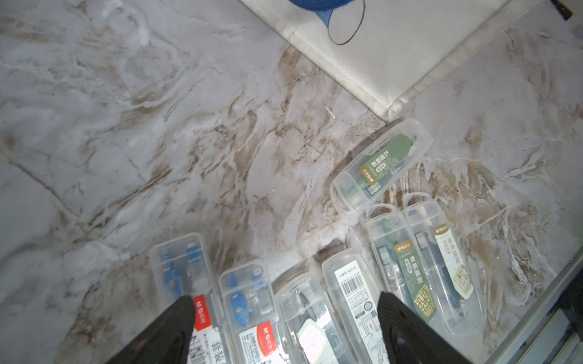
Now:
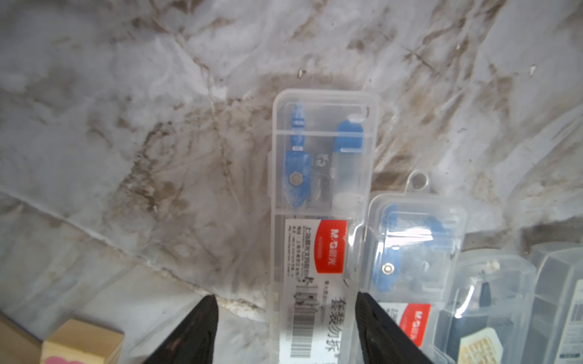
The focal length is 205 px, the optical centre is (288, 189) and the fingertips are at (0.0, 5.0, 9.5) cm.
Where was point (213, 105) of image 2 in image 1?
[123, 263]
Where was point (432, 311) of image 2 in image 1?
[273, 324]
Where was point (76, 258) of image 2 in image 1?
out of view
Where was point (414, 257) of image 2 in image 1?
[247, 297]
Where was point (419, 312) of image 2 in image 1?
[265, 328]
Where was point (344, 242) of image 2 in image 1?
[206, 306]
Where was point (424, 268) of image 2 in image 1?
[256, 301]
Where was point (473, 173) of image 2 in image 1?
[272, 240]
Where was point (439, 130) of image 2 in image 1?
[245, 228]
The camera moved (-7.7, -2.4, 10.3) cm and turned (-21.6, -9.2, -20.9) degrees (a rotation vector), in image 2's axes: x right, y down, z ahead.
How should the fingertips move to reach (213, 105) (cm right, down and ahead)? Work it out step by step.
Same point in image 1: (123, 263)
Lens distortion: small
Corrected for the turn = (123, 263) rotated by (21.6, 9.2, 20.9) degrees = (172, 131)
Shift in x = 172 − 213 = -41 px
Pixels from centre = 172 − 288 = -116 px
Depth = (focal length × move right − pixels from centre × move ahead) ÷ shift = (205 × (-7.7) − (-116) × 10.3) ÷ (-41) = (-1578.5 − (-1194.8)) ÷ (-41) = -383.7 ÷ (-41) = 9.4 cm
Right of the camera ≈ -3.5 cm
Down from the camera ≈ -3.6 cm
From the fingertips = (right, down, depth) − fingertips = (-3.5, -3.6, 9.4) − (0.0, 5.0, 9.5) = (-3.5, -8.6, -0.1) cm
Is that point where the fingertips would close? no
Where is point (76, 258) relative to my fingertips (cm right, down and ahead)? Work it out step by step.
Same point in image 1: out of view, so can't triangulate
Depth ≈ 10.7 cm
Right of the camera ≈ -11.1 cm
Down from the camera ≈ 3.4 cm
From the fingertips = (right, down, depth) − fingertips = (-11.1, 3.4, 10.7) − (0.0, 5.0, 9.5) = (-11.1, -1.6, 1.2) cm
Is that point where the fingertips would close? no
